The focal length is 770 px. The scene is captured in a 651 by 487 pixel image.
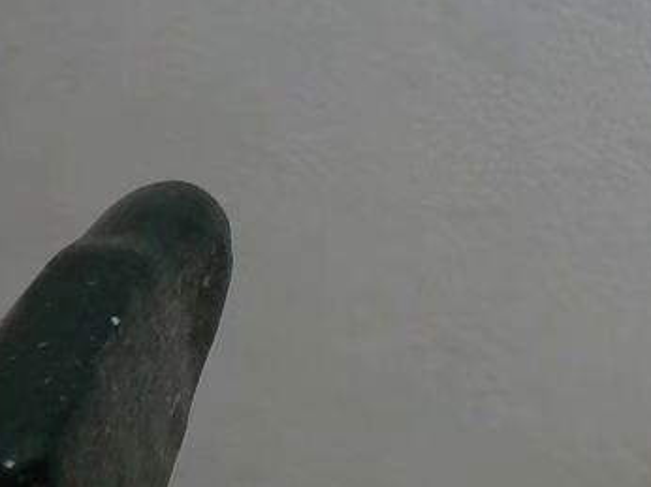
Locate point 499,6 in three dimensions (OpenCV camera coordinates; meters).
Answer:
(0.075, -0.102, 0.316)

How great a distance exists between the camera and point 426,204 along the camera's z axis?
1.292 feet

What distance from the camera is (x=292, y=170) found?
0.392m

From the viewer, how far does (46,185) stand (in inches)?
16.69

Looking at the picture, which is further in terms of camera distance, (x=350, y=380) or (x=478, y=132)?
(x=350, y=380)

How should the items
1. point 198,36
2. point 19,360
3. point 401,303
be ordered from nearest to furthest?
point 19,360 < point 198,36 < point 401,303

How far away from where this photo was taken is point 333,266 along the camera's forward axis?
43.1 centimetres

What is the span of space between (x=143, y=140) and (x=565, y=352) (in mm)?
268

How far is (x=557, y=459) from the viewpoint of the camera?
1.709ft

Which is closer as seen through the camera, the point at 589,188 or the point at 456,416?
the point at 589,188

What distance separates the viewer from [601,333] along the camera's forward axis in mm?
437

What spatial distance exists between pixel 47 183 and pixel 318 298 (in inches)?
6.24

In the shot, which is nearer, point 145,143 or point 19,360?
point 19,360

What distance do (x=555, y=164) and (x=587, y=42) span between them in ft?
0.221

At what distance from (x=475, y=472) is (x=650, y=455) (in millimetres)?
119

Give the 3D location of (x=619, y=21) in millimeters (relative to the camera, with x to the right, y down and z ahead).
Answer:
(127, -96, 311)

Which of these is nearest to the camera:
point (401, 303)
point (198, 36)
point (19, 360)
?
point (19, 360)

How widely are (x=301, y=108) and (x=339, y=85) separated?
23 mm

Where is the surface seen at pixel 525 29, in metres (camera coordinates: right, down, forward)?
(0.088, -0.094, 0.321)

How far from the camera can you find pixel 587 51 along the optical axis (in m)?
0.323

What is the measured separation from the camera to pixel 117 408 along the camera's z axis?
2.78 inches

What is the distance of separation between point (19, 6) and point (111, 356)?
1.085 feet

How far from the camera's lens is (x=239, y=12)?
1.109 ft
